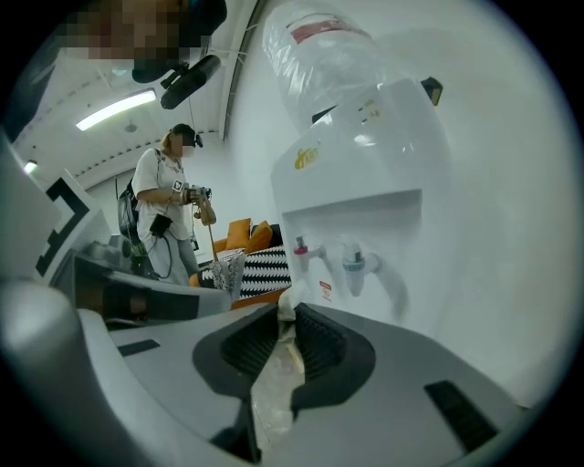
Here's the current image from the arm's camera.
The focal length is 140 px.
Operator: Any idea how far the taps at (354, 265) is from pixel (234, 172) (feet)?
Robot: 8.9 feet
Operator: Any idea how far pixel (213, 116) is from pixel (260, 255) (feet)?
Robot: 9.8 feet
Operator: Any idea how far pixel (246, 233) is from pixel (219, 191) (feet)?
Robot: 4.2 feet
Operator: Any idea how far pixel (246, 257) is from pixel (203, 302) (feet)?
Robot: 1.9 feet
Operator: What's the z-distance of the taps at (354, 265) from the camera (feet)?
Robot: 0.4 feet
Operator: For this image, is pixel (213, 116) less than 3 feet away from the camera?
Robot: no
